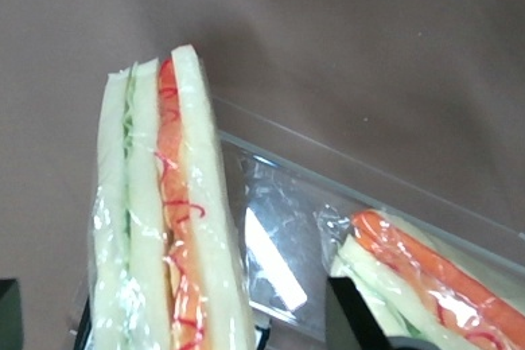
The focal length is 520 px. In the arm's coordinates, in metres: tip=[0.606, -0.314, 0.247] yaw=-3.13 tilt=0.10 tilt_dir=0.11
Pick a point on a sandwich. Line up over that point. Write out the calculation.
Sandwich: pixel (166, 237)
Where the gripper would land: (193, 238)
Error right in the image ≈ -0.011 m
Error up in the image ≈ -0.001 m
Image right, in the arm's axes = (cos(yaw), sin(yaw)) = (cos(-3.13), sin(-3.13)) = (-1.000, -0.012)
Image up, in the arm's axes = (-sin(yaw), cos(yaw)) = (0.012, -1.000)
Move = error right × image right + error up × image up = -0.011 × (-1.000, -0.012) + (-0.001) × (0.012, -1.000) = (0.011, 0.001) m
Target = tip + move = (0.606, -0.314) + (0.011, 0.001) = (0.617, -0.313) m
Length of the move = √(0.011² + 0.001²) = 0.011 m
Lined up before moving (within 0.02 m)? 0.011 < 0.02, so yes
